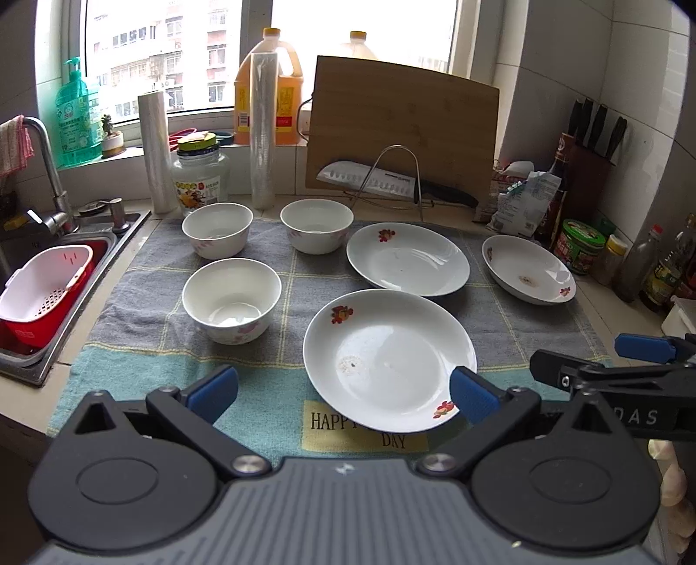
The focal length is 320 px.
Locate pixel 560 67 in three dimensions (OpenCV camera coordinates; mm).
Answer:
(478, -498, 467)

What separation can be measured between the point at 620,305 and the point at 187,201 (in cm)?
86.9

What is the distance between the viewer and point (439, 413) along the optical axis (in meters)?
0.287

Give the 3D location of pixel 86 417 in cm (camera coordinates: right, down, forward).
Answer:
(-7.5, 3.6, 6.6)

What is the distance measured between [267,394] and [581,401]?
290mm

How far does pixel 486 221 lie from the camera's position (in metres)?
0.643

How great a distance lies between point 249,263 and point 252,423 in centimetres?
19.0

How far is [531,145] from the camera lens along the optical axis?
23.51 inches

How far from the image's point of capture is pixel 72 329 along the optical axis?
13.25 inches

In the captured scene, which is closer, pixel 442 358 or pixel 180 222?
pixel 442 358

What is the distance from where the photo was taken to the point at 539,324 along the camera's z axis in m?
0.421

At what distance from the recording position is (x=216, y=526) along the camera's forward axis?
1.56 inches

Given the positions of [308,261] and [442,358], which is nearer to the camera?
[442,358]

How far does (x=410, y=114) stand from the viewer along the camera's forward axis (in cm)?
51.6

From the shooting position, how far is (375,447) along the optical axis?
27.8cm

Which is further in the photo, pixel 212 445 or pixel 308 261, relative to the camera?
pixel 308 261

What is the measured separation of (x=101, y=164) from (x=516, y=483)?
0.859 metres

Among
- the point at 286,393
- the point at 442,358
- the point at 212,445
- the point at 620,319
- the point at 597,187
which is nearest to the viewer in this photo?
the point at 212,445

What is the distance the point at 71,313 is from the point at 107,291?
2.76 inches

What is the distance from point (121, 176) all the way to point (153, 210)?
0.478 ft

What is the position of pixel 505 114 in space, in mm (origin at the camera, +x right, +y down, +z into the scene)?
(350, -389, 570)

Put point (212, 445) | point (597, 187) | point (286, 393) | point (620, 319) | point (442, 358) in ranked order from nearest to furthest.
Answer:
1. point (212, 445)
2. point (286, 393)
3. point (442, 358)
4. point (620, 319)
5. point (597, 187)

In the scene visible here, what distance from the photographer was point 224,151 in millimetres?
580
